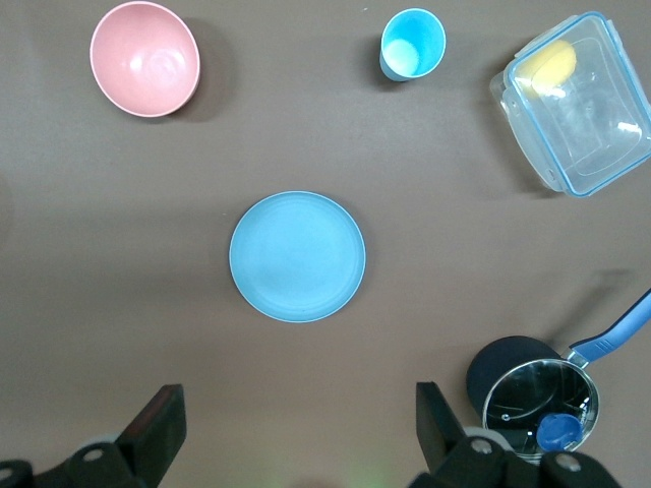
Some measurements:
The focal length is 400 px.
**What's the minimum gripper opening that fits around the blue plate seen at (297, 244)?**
200 mm

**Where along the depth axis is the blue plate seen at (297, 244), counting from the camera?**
594 mm

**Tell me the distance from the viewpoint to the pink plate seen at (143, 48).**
518 mm

